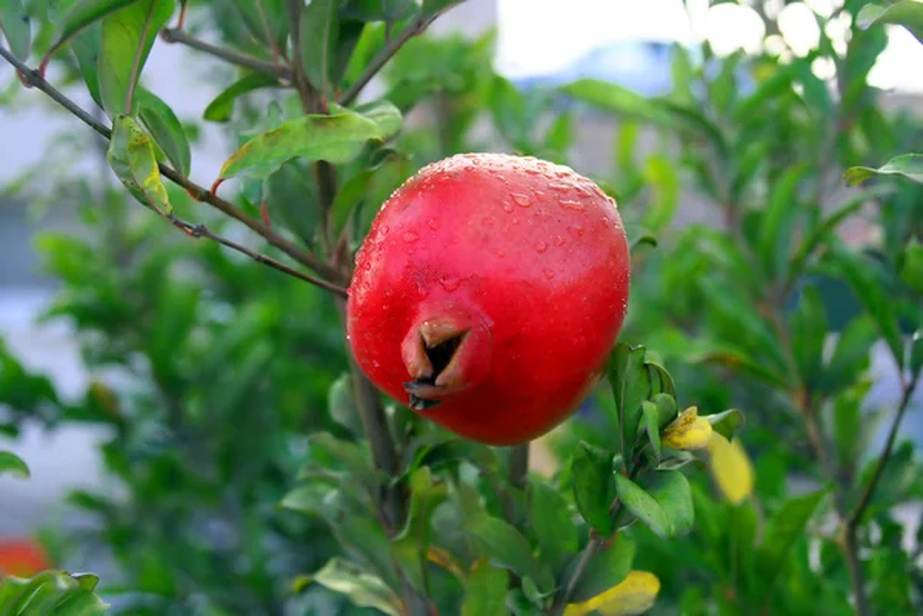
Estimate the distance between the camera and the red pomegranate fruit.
Roughly 341 mm from the viewpoint.
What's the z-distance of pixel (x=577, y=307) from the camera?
Around 349 mm.
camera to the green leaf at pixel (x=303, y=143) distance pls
Approximately 377 mm.
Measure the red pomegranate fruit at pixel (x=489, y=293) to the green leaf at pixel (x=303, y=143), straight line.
Just about 75 mm.
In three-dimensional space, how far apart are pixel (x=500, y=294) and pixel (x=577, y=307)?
Somewhere around 22 mm.
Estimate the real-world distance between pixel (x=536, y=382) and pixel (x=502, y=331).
Around 17 mm.
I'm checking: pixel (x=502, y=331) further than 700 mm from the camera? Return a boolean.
false
